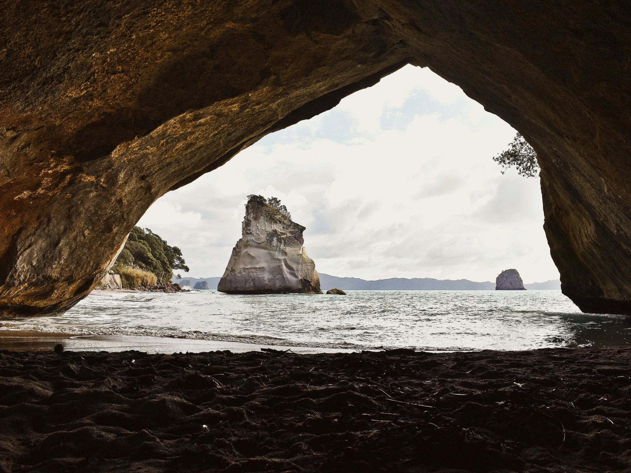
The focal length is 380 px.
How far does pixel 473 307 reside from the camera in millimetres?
17535

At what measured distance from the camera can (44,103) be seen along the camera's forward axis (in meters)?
5.27

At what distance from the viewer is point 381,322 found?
10.6m

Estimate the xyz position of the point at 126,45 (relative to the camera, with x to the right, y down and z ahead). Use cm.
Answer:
(-260, -264, 529)

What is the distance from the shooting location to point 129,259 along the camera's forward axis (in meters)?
36.9

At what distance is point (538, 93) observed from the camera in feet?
16.4

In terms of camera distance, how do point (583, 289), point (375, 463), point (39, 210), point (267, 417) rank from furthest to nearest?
point (583, 289)
point (39, 210)
point (267, 417)
point (375, 463)

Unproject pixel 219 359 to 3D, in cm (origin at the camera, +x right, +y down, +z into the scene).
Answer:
(-110, 140, 435)

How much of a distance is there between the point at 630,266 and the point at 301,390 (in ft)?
28.9

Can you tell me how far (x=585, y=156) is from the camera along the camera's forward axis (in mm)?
5346

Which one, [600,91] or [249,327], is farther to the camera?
[249,327]

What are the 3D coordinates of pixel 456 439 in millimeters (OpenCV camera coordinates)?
(751, 1080, 2000)

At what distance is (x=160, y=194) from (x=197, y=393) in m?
6.65

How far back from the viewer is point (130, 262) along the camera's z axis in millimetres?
36873

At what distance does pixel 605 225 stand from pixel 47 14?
9.73 meters

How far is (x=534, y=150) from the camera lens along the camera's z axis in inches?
334

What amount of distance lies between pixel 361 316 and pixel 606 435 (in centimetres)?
1048

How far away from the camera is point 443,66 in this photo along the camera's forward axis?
6880 millimetres

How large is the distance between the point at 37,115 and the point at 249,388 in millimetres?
4996

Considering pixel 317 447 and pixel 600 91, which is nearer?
pixel 317 447

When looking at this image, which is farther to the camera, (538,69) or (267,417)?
(538,69)

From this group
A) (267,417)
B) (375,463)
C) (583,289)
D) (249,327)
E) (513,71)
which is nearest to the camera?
(375,463)

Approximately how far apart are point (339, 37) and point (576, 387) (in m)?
6.13
